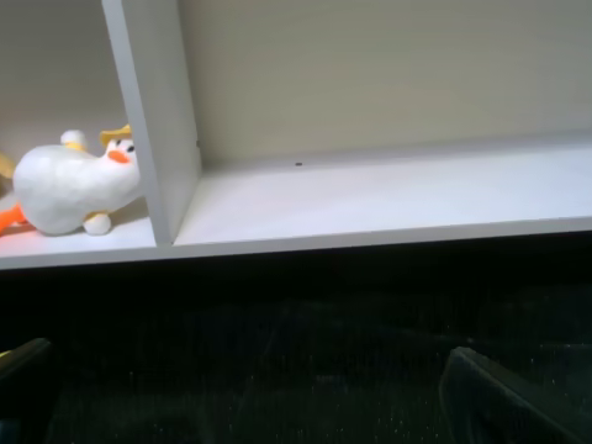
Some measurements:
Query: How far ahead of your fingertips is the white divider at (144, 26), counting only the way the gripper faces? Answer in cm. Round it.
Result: ~25 cm.
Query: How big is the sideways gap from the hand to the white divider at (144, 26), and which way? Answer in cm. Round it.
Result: Left: 8 cm.
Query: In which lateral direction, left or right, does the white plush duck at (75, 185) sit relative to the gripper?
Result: Left.
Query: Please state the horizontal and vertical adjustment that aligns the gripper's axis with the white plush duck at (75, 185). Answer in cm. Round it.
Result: Left: 14 cm; down: 5 cm.
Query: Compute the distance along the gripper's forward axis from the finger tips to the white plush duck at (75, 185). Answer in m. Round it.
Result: ~0.22 m.
